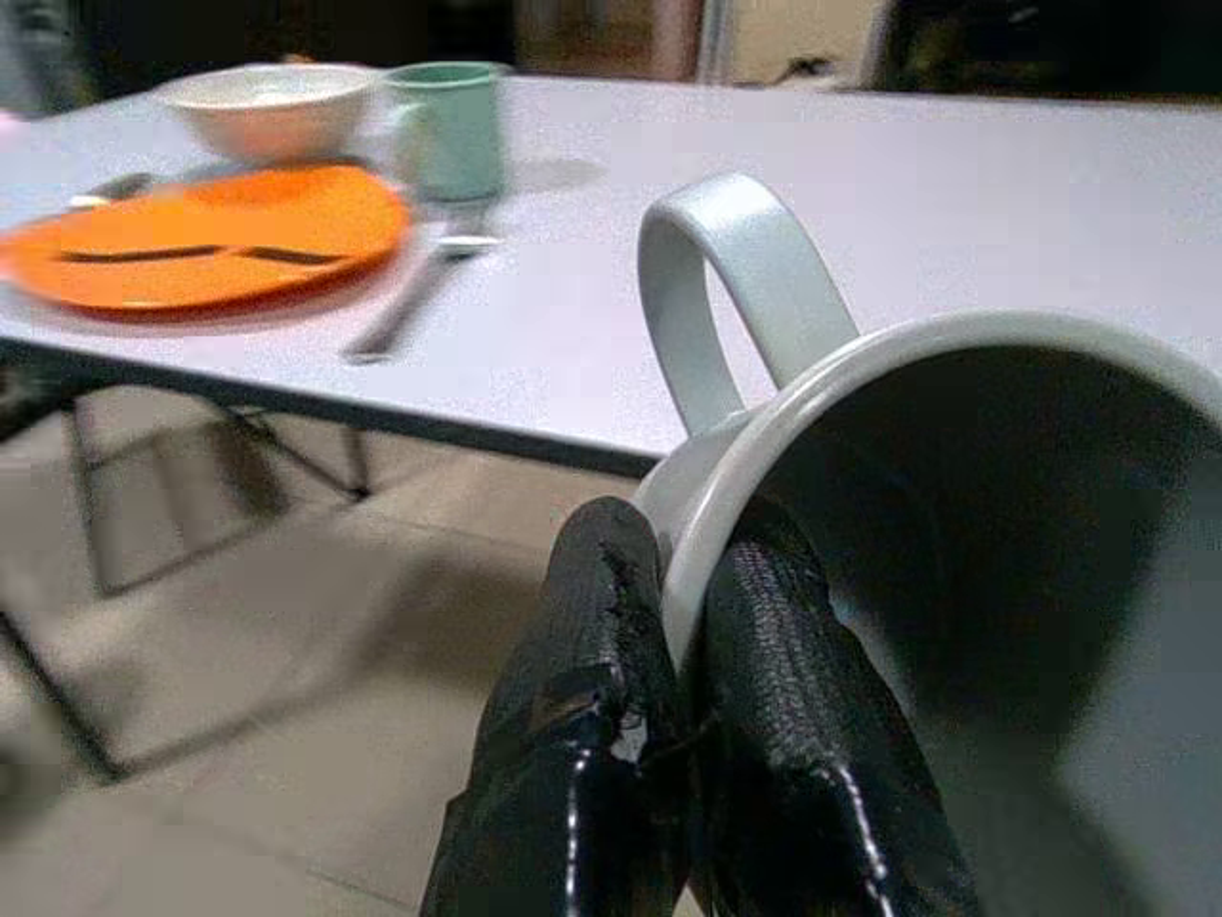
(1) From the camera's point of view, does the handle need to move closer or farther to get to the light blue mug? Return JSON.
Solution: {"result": "farther"}
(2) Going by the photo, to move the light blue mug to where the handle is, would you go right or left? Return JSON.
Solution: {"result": "right"}
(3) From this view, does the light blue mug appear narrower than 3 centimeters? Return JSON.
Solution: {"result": false}
